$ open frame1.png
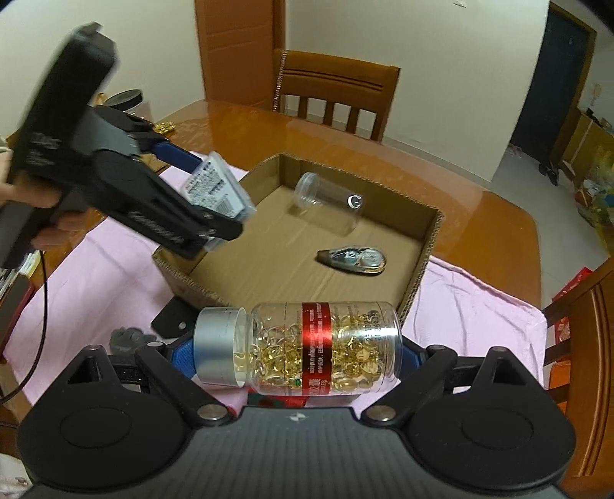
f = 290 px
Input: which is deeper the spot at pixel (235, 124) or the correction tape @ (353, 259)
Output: The spot at pixel (235, 124).
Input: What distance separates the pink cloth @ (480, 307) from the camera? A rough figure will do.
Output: About 33 centimetres.
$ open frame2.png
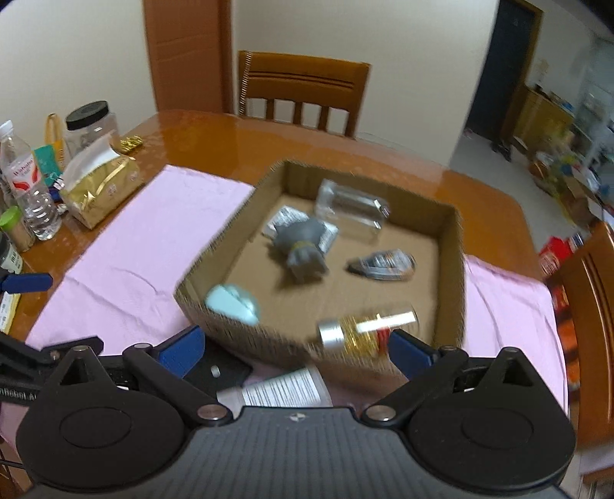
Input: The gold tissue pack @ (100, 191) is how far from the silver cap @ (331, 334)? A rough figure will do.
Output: About 40 centimetres.
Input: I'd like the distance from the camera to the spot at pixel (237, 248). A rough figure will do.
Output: About 32 centimetres.
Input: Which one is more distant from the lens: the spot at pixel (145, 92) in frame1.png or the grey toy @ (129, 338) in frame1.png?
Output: The spot at pixel (145, 92) in frame1.png.
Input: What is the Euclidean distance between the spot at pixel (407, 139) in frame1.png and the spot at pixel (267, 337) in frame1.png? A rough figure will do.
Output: About 220 centimetres.
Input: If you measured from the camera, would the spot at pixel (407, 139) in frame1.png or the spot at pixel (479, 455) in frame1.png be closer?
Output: The spot at pixel (479, 455) in frame1.png.
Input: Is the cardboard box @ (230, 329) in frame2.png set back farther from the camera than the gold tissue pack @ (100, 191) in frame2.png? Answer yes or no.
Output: No.
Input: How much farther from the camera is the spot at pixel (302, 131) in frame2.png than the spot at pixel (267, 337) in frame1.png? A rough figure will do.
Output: 47 centimetres.
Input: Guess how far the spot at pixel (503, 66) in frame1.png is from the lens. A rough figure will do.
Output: About 108 centimetres.
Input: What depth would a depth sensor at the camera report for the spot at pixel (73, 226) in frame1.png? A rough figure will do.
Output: About 15 centimetres.
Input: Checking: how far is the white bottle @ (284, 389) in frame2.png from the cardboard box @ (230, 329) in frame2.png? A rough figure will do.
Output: About 7 centimetres.
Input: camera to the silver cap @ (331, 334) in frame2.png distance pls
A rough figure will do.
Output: About 24 centimetres.
